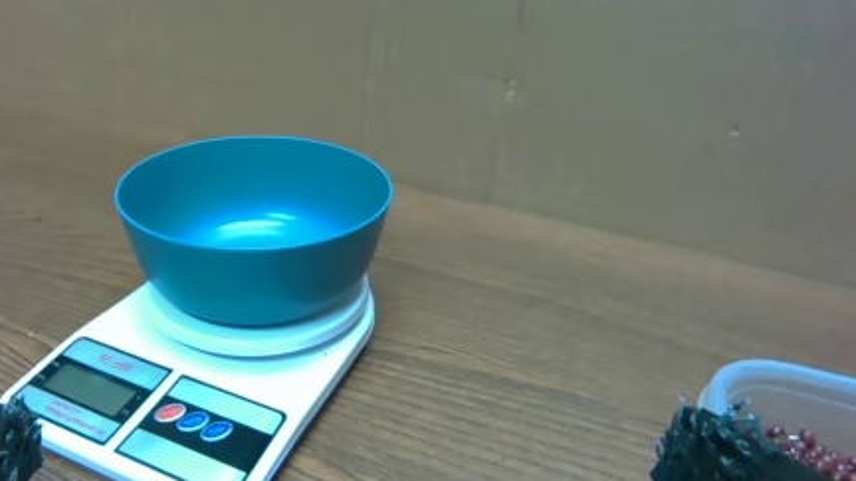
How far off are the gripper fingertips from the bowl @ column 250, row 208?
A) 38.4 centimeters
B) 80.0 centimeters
A

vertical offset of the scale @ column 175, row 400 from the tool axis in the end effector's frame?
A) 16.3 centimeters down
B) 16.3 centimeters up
A

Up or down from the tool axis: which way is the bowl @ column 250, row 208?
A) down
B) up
A

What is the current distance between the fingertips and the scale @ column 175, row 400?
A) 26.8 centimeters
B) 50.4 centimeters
A

